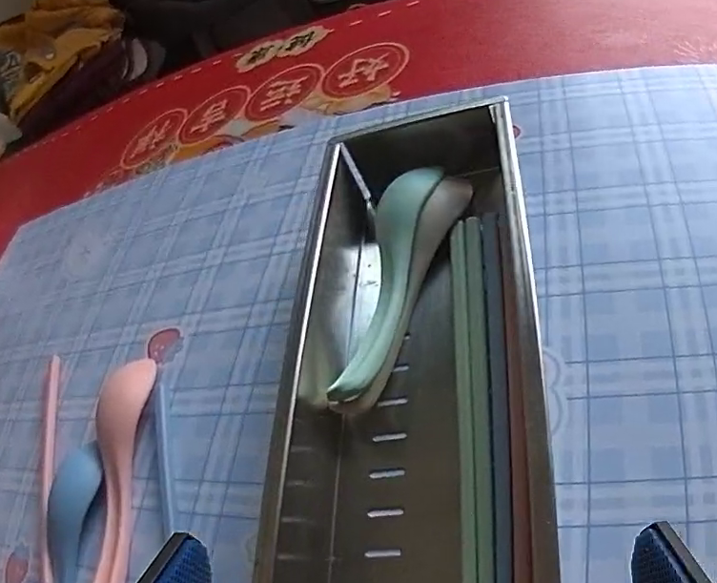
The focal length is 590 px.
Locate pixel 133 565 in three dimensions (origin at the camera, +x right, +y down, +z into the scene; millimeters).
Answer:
(-108, 122, 239)

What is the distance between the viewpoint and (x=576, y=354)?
220 mm

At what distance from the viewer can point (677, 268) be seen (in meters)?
0.225

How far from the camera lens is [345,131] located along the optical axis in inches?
15.32

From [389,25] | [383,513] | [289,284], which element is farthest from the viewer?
[389,25]

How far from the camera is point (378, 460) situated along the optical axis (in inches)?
8.82

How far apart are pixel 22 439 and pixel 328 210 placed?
0.821 ft

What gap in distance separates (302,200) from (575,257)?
6.75 inches

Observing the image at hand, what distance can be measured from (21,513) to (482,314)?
0.938ft

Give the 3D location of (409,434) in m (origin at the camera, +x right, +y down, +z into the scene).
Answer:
(0.020, 0.056, 0.226)

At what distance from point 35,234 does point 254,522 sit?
1.420ft

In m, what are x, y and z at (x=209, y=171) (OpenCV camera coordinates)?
(-0.113, -0.093, 0.432)

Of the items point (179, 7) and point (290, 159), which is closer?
point (290, 159)

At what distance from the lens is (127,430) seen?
0.904 feet

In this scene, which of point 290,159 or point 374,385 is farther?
point 290,159

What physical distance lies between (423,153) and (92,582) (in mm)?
274

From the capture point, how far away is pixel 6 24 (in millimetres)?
913

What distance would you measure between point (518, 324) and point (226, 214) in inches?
9.63

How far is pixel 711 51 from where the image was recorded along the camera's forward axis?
31.3cm

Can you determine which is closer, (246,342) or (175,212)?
(246,342)

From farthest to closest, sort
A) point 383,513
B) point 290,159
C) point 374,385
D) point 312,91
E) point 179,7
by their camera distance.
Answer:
point 179,7, point 312,91, point 290,159, point 374,385, point 383,513

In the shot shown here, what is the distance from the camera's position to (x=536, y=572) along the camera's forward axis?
0.138m

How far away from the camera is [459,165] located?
307 millimetres
